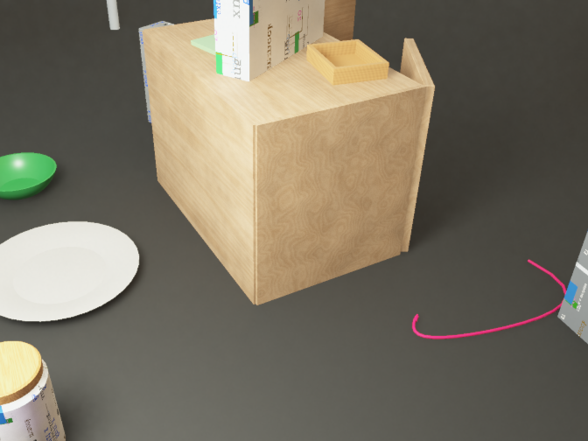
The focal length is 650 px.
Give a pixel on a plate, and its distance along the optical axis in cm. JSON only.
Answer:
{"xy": [56, 271], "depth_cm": 95.3}

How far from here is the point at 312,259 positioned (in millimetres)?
924

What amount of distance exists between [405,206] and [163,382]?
17.09 inches

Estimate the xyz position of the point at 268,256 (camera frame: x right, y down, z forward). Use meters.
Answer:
(-0.035, 0.049, 0.875)

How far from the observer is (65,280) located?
93.8cm

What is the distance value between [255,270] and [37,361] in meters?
0.328

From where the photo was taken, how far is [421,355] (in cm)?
84.5

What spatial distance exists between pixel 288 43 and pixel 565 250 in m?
0.547

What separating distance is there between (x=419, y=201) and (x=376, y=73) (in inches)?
13.49

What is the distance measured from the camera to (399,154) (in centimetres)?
90.5

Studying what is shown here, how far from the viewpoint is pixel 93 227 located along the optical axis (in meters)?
1.029

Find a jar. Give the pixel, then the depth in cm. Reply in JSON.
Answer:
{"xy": [10, 395], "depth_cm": 60.5}

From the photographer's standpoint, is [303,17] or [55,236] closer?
[303,17]

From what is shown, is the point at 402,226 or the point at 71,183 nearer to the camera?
the point at 402,226

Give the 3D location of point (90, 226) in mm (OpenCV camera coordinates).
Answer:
(-329, 9, 1031)

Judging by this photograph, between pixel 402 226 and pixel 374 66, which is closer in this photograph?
pixel 374 66

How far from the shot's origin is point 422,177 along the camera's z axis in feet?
4.018

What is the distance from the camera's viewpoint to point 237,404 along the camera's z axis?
2.518 feet

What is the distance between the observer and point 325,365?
0.825 metres
